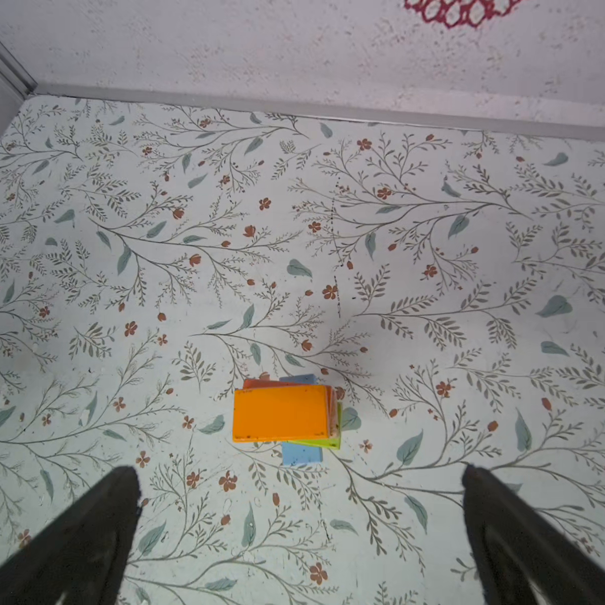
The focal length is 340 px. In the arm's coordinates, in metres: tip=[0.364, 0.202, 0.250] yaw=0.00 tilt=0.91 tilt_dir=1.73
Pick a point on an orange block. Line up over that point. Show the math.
Orange block: at (276, 414)
Going straight down, the gripper lands at: (349, 466)
Gap right in the image ~ -0.034 m
Gap up in the image ~ 0.029 m
Image right, in the arm's axes = (cos(yaw), sin(yaw)) = (cos(0.00), sin(0.00)) = (1.000, 0.000)
Image up, in the arm's axes = (-sin(yaw), cos(yaw)) = (0.000, 1.000)
Move = gap right * image right + gap up * image up = -0.034 * (1.000, 0.000) + 0.029 * (0.000, 1.000) = (-0.034, 0.029) m
Goal = tip + move = (0.364, 0.202) + (-0.034, 0.029) = (0.330, 0.231) m
Length of the move = sqrt((-0.034)**2 + 0.029**2) = 0.045 m
Lined up already (within 0.02 m)? 0.045 >= 0.02, so no
